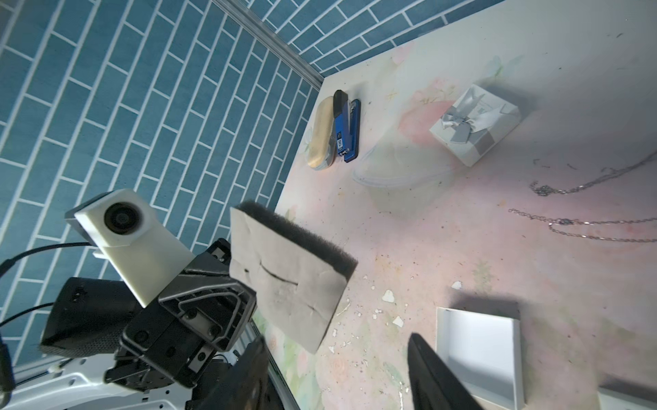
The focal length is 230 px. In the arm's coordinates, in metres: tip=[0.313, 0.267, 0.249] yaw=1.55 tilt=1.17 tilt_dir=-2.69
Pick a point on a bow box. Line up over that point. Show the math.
Bow box: at (477, 121)
Spot straight below the gripper: (500, 348)
Gap right in the picture ~ 0.054 m (measured in the arm's xy plane; from this camera angle, the point appears left of the landing spot)
Gap up in the picture ~ 0.235 m
Picture right, in the arm's axes = (cos(yaw), sin(yaw)) = (cos(1.55), sin(1.55)) = (0.021, 1.000)
Picture up, in the arm's axes = (-sin(yaw), cos(yaw)) = (-1.000, 0.021)
Move = gap right * picture right + gap up * picture up = 0.054 * (0.021, 1.000) + 0.235 * (-1.000, 0.021) = (-0.234, 0.059) m
Goal = tip + move = (0.313, 0.267) + (-0.234, 0.059) = (0.079, 0.326) m
Length of the move = sqrt((-0.234)**2 + 0.059**2) = 0.241 m
Lined up to begin with (within 0.02 m)? 0.241 >= 0.02, so no
